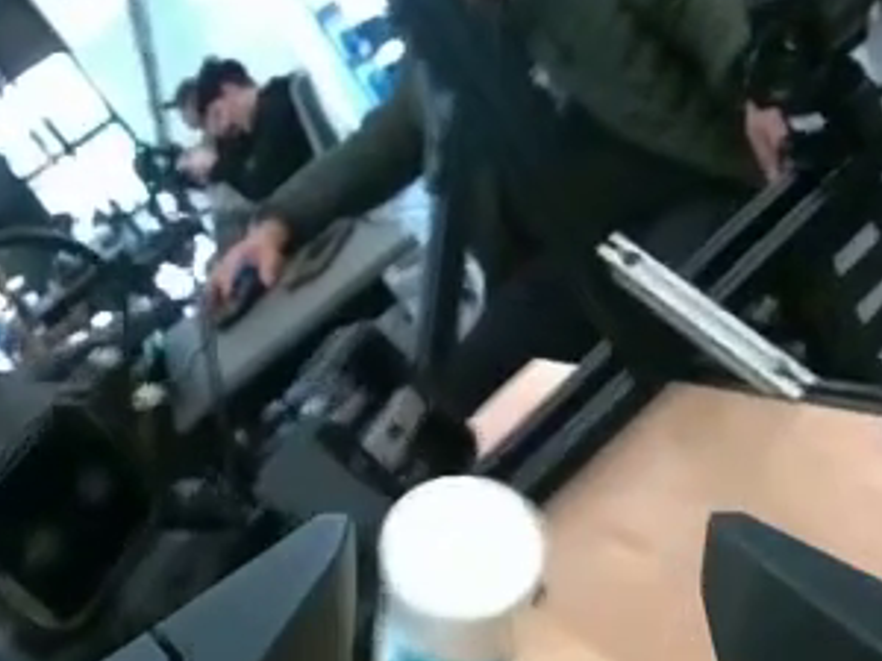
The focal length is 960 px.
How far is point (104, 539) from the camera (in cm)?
23.5
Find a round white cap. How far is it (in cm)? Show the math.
Pixel: (465, 533)
Endpoints: (380, 549), (542, 549)
Apparent size = 542 − 380 = 162 px
Real size ≈ 2.2 cm
Distance from the camera = focal length × real size ÷ apparent size = 960 × 2.2 ÷ 162 = 13.0 cm
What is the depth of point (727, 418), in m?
0.564
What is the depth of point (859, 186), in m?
0.680
